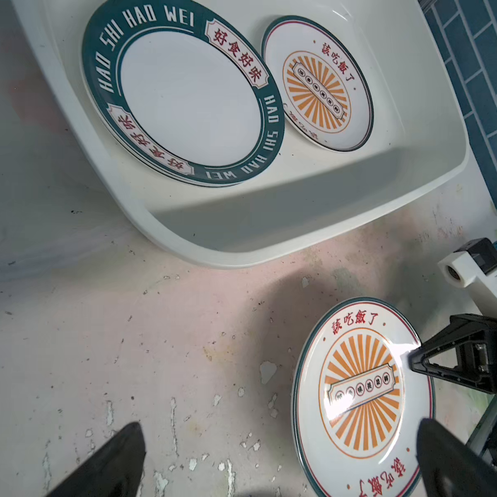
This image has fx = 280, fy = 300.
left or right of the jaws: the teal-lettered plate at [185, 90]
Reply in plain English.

In the photo, the teal-lettered plate at [185, 90] is found to the left of the gripper.

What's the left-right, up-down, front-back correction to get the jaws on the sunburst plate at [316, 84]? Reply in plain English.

Your fingertips get to the sunburst plate at [316, 84] if you move the hand 44 mm right, 122 mm up and 356 mm forward.

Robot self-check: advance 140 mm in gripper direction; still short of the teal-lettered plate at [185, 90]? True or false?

true

